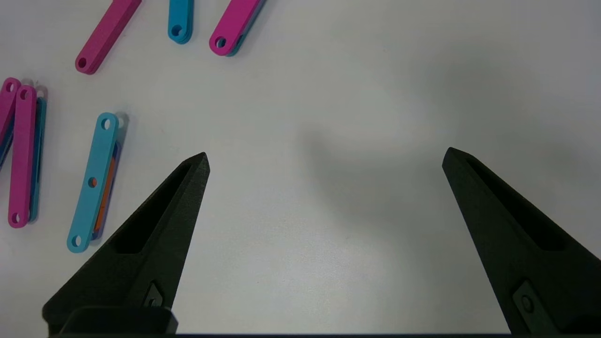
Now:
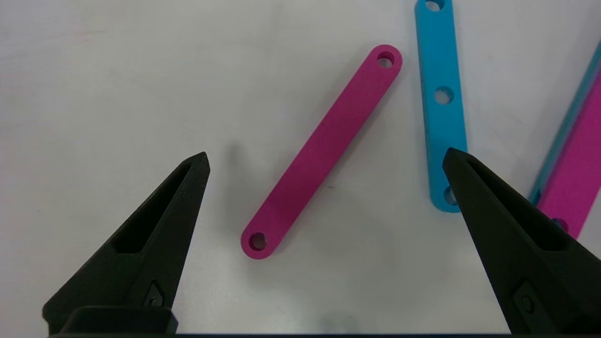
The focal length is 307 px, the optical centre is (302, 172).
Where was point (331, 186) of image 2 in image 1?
[126, 35]
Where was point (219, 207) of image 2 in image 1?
[73, 51]
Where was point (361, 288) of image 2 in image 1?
[134, 90]
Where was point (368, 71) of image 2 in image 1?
out of view
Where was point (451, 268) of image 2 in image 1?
[179, 77]
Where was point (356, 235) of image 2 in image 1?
[134, 61]
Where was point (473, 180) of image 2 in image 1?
on the gripper
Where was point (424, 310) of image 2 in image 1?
[163, 101]
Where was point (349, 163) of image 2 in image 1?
[136, 21]
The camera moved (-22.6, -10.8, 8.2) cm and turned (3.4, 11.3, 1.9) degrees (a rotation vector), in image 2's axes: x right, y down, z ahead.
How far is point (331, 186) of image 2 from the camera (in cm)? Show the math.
In image 1: (126, 35)
Lens distortion: small
Without the rotation = (126, 35) rotated by (-3.4, -11.3, -1.9) degrees = (35, 45)
Disparity in x = 35 - 331 = -296 px
Pixels from centre = 35 - 302 = -267 px
Depth = (focal length · move right - pixels from centre · move ahead) / disparity = (307 · (-22.6) - (-267) · 8.2) / (-296) = (-6938.2 - (-2189.4)) / (-296) = -4748.8 / (-296) = 16.0 cm
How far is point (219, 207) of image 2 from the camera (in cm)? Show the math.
In image 1: (73, 51)
Lens distortion: small
Without the rotation = (73, 51) rotated by (-3.4, -11.3, -1.9) degrees = (-36, 60)
Disparity in x = -36 - 219 = -255 px
Pixels from centre = -36 - 302 = -338 px
Depth = (focal length · move right - pixels from centre · move ahead) / disparity = (307 · (-22.6) - (-338) · 8.2) / (-255) = (-6938.2 - (-2771.6)) / (-255) = -4166.6 / (-255) = 16.3 cm
